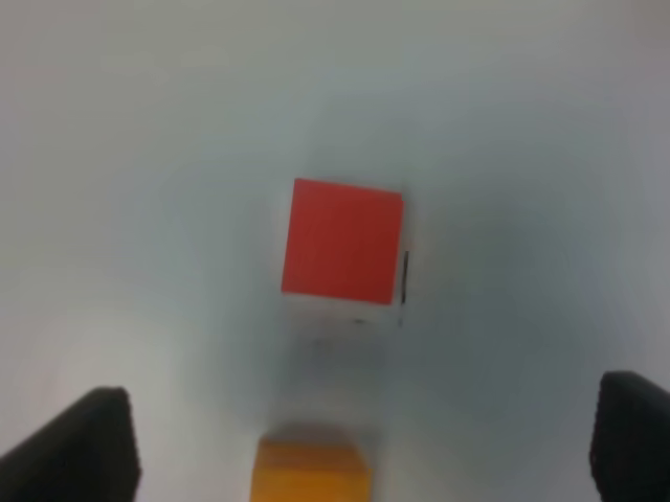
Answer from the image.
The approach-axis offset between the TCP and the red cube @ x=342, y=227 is 113 millimetres.
